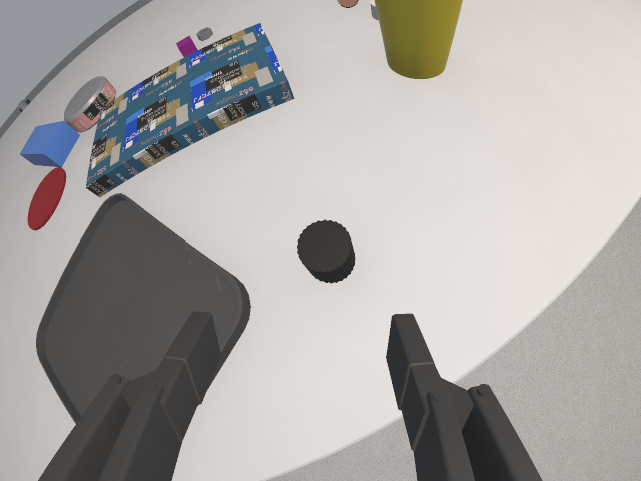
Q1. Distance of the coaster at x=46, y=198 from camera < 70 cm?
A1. Yes.

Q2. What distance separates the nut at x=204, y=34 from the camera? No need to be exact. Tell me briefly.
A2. The camera depth at the nut at x=204, y=34 is 33 cm.

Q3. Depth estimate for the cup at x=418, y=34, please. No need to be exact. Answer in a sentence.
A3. The camera sees the cup at x=418, y=34 at a depth of 19 cm.

